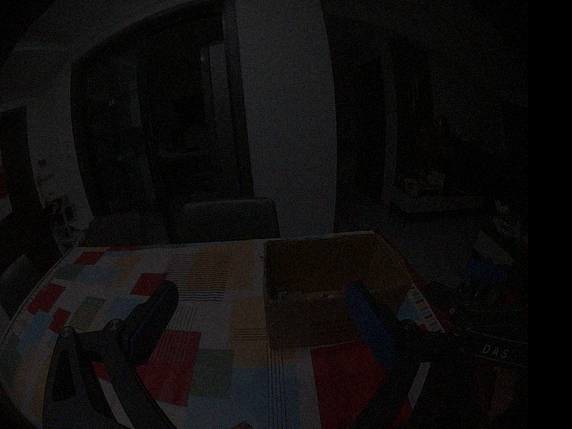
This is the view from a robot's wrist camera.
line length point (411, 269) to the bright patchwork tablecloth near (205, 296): 56 cm
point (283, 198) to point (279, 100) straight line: 69 cm
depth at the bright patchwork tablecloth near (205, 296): 46 cm
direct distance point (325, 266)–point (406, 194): 210 cm
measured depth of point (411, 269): 45 cm
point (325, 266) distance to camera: 40 cm
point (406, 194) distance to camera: 183 cm
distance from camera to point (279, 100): 112 cm
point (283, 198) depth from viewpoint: 144 cm
